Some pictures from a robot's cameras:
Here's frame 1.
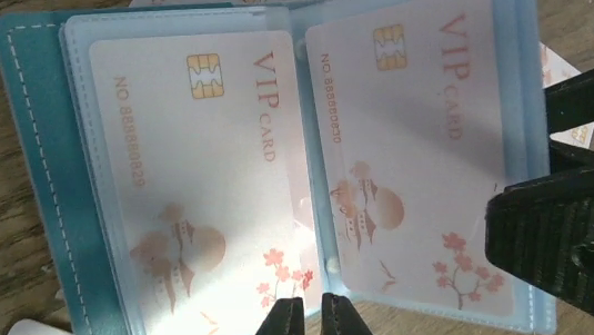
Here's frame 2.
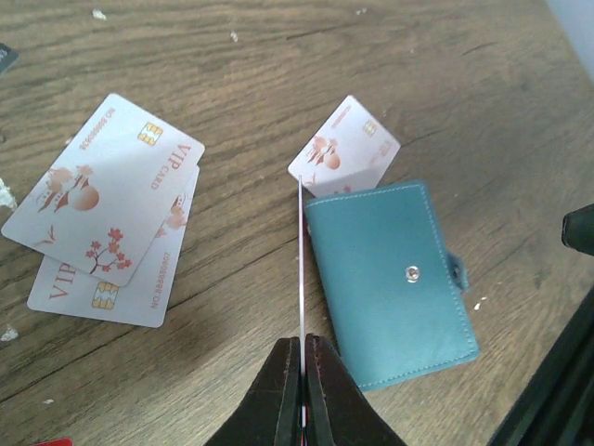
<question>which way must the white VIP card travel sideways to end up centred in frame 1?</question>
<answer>Left.</answer>
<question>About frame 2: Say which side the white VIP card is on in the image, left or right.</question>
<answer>Left.</answer>
